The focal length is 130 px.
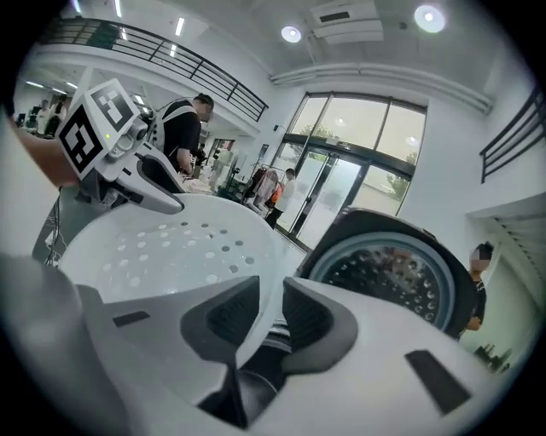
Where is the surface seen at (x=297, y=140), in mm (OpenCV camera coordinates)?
(662, -2111, 3295)

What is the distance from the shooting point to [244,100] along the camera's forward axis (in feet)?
10.83

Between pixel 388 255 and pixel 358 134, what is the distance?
3.40 metres

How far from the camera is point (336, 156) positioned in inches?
105.10

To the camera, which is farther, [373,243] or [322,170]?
[322,170]

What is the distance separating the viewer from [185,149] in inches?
27.94

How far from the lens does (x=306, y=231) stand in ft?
9.91

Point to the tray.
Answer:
(170, 255)

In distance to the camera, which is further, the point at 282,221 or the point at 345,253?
the point at 282,221

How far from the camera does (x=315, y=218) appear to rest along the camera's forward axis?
2913 mm

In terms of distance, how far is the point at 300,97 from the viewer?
10.535 ft

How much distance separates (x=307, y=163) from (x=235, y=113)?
263.9 centimetres

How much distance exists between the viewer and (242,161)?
4321mm

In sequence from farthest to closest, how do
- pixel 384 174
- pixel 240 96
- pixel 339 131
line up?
pixel 240 96
pixel 339 131
pixel 384 174

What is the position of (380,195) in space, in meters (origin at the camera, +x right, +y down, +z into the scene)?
(2.072, -0.384, 2.084)

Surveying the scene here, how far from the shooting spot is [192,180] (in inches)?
58.72

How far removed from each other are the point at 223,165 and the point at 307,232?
3667 millimetres

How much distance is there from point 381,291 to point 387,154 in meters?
3.09
